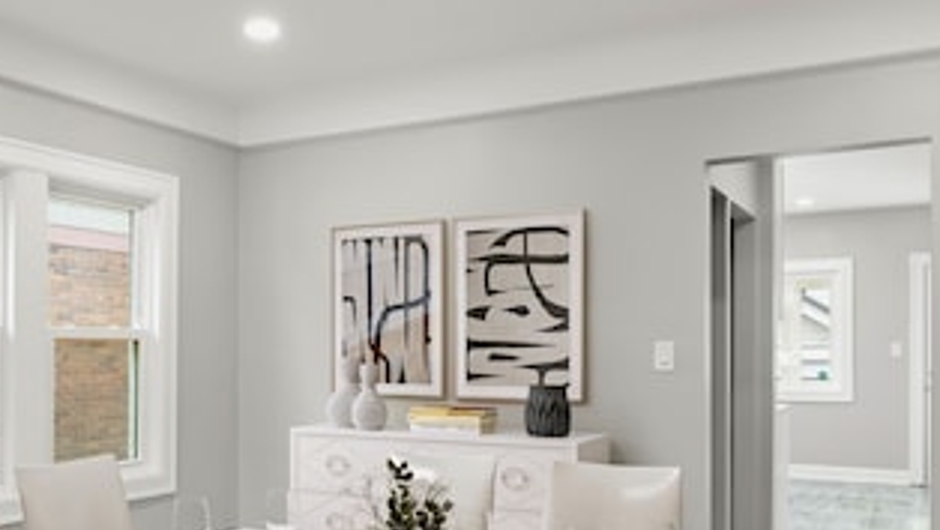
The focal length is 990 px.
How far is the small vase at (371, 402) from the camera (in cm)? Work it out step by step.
Endpoints: (370, 363), (369, 432)
Actual size ≈ 31.9 cm
Size in pixels = √((370 - 369)² + (432 - 363)²) = 69 px
Distance = focal length · actual size / size in pixels = 990 · 31.9 / 69 = 457.7 cm
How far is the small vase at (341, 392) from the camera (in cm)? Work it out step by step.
Endpoints: (350, 356), (337, 428)
Actual size ≈ 35.2 cm
Size in pixels = √((350 - 337)² + (428 - 356)²) = 73 px
Distance = focal length · actual size / size in pixels = 990 · 35.2 / 73 = 477.4 cm
